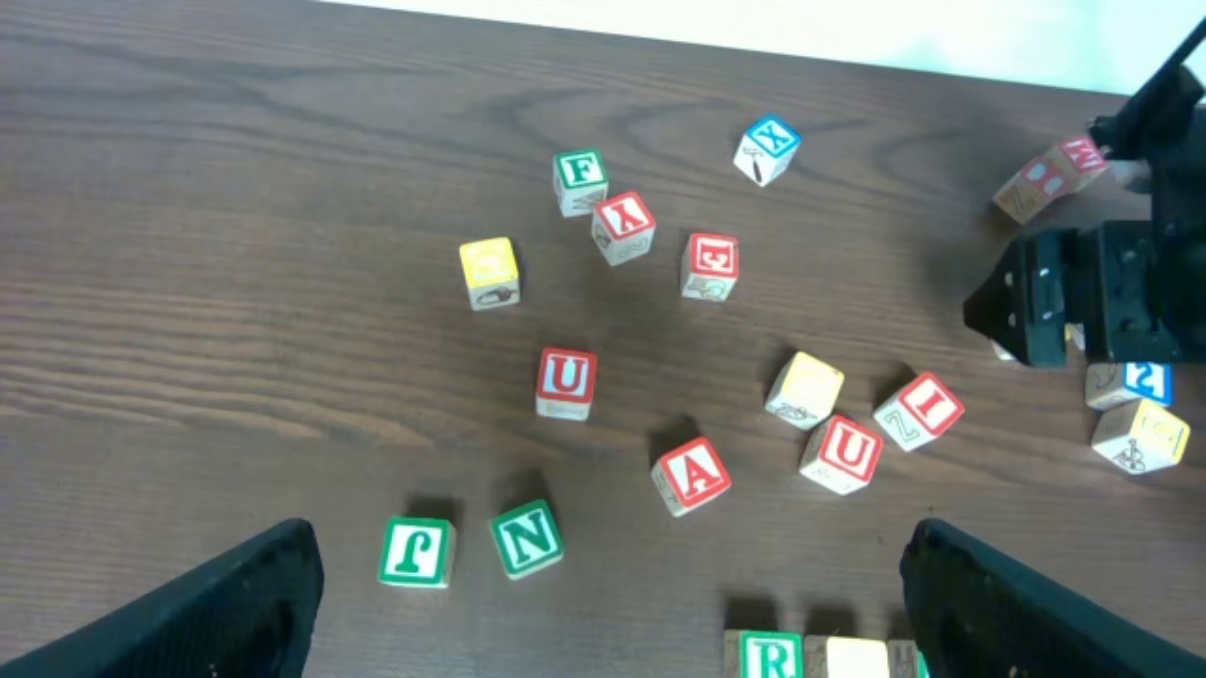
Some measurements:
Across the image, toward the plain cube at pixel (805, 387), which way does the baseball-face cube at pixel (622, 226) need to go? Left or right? right
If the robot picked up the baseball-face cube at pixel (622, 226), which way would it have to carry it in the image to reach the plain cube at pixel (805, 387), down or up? down
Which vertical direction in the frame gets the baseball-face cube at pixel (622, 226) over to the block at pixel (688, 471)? down
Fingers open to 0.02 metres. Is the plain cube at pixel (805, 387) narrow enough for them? no
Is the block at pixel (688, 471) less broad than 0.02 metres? no
